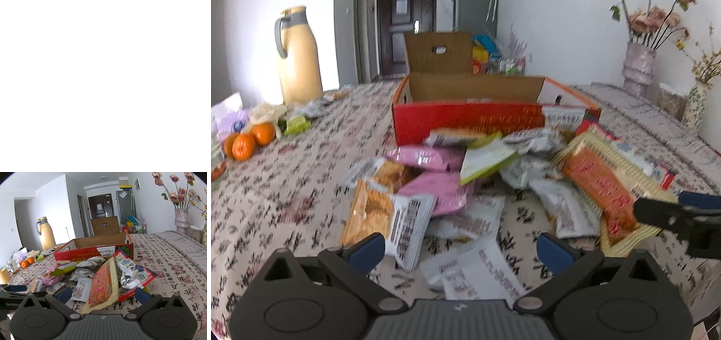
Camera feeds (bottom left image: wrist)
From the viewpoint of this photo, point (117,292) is 0.153 m away.
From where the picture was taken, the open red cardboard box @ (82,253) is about 0.351 m away.
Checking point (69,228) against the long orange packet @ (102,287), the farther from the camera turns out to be point (69,228).
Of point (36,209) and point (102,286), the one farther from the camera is point (36,209).
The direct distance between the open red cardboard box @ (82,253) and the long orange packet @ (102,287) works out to 0.192 m.
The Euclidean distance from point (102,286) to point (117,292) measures 0.055 m.
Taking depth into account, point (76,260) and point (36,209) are 3.671 m apart.
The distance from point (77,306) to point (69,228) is 2.982 m.
